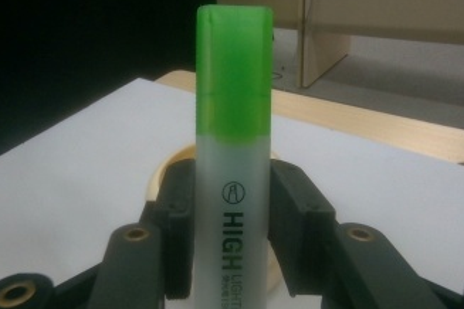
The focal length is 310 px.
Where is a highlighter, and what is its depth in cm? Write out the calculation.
Position in the image: (234, 36)
Edges: (196, 169), (269, 169)
Apparent size = 269 - 196 = 73 px
Physical size ≈ 2.0 cm
Depth = focal length · physical size / apparent size = 310 · 2.0 / 73 = 8.5 cm
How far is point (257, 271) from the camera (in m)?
0.085
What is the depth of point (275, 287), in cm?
24.0
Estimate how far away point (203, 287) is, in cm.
8.4
